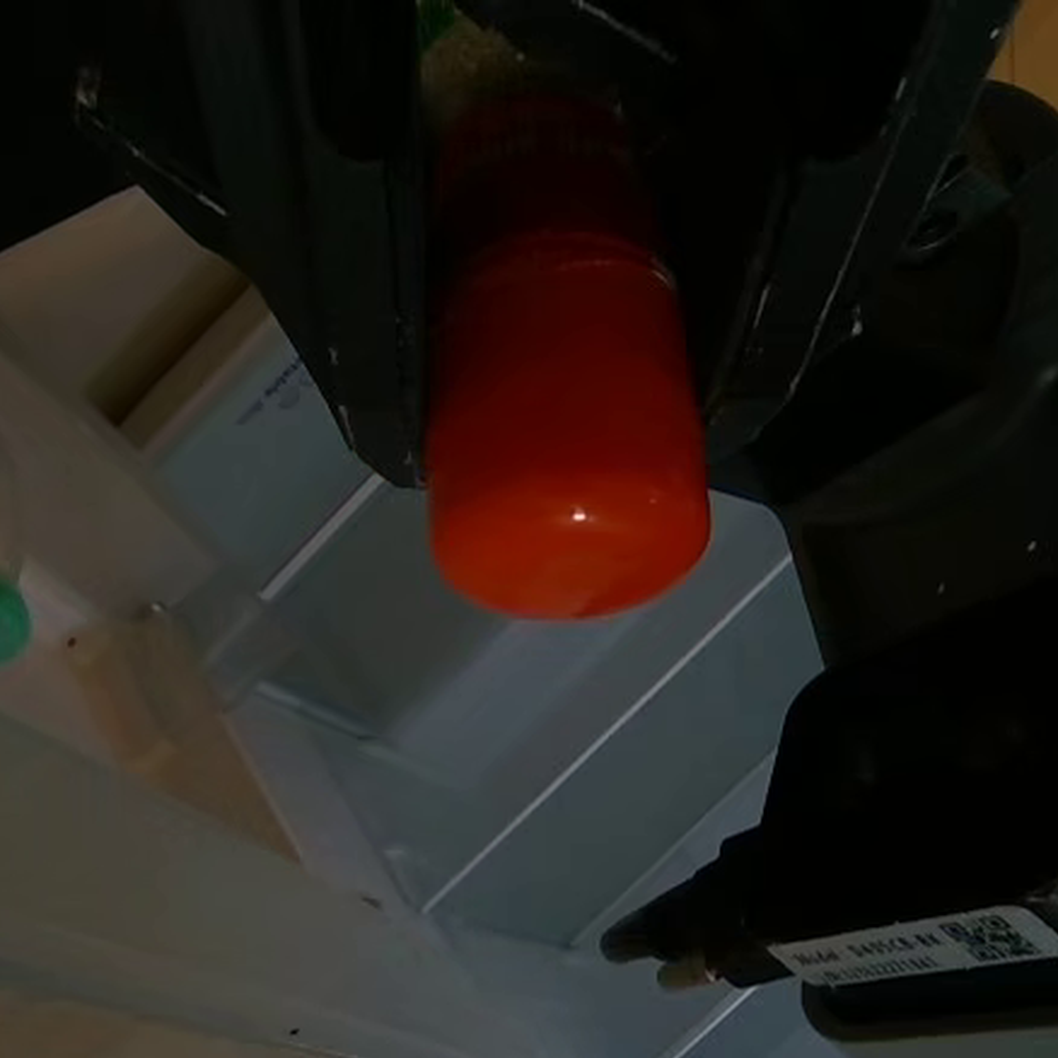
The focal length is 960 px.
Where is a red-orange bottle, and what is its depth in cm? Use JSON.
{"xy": [564, 433], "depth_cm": 7.6}
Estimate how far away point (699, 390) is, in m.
0.08
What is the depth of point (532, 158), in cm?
8.3
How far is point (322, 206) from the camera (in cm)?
6.5
